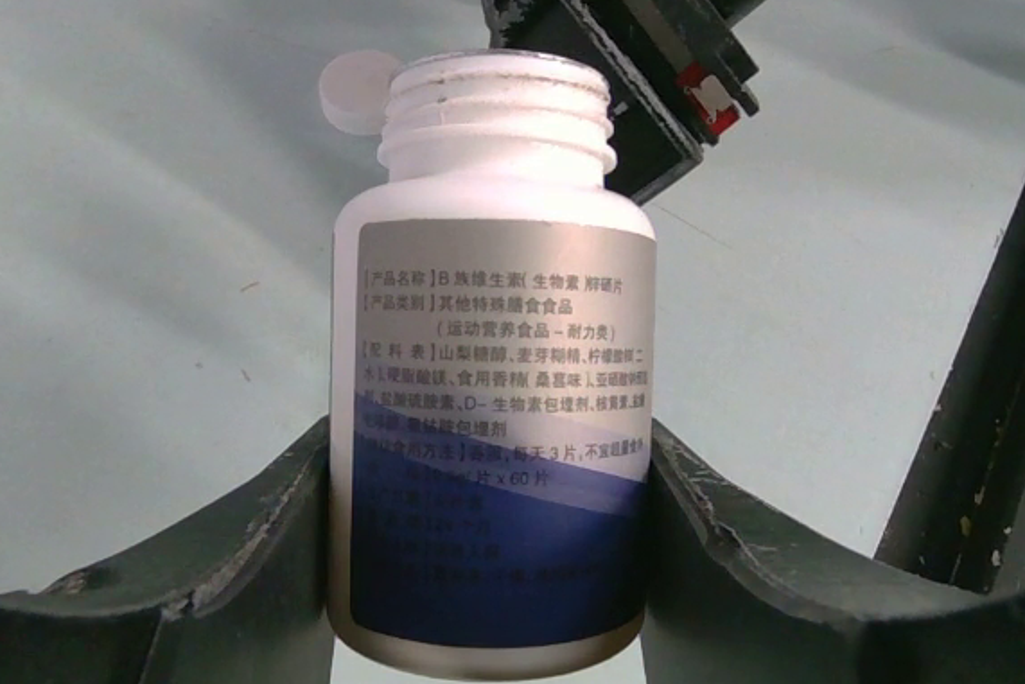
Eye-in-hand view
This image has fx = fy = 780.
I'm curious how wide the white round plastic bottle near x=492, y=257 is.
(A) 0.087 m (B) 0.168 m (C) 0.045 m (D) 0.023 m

C

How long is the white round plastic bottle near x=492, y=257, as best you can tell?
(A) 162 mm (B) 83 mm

B

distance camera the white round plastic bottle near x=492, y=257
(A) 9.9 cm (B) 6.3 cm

A

